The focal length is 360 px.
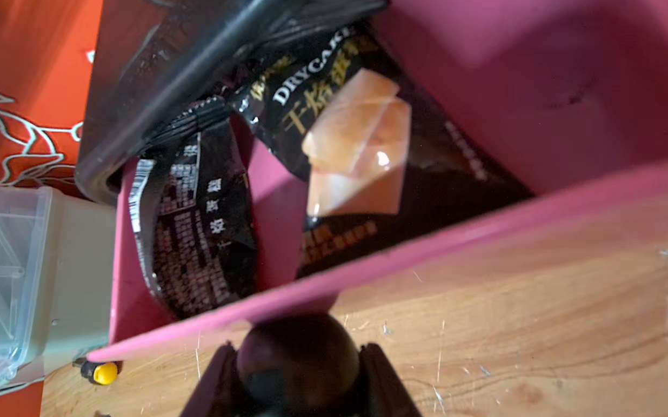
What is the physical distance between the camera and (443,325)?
8.86 inches

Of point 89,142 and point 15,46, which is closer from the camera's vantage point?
point 89,142

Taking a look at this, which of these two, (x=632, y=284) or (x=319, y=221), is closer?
(x=319, y=221)

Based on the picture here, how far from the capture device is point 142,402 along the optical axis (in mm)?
433

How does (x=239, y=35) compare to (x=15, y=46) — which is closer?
(x=239, y=35)

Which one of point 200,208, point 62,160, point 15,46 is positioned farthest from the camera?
point 62,160

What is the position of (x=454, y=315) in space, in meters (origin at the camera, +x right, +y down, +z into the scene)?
(0.066, 0.054, 0.222)

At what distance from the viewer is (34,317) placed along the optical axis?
1.377 ft

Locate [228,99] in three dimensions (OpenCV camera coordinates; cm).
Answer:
(-3.6, -3.4, 11.6)

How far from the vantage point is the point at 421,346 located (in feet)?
0.760

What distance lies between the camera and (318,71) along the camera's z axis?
9.9 centimetres

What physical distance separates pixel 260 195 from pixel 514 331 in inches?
5.78

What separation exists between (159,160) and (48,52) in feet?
1.176

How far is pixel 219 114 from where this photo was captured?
12.8cm

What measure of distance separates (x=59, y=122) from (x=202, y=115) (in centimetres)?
46.2

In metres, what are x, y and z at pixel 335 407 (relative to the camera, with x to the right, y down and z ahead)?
(0.000, 0.036, 0.077)

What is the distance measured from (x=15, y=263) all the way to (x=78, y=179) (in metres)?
0.426

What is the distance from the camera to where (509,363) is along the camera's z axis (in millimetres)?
202

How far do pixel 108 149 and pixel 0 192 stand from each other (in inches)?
18.99

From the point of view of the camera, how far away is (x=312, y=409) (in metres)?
0.075

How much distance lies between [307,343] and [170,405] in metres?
0.392

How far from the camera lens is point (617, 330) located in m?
0.178

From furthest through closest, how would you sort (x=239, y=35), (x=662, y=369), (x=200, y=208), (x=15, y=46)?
(x=15, y=46), (x=662, y=369), (x=200, y=208), (x=239, y=35)
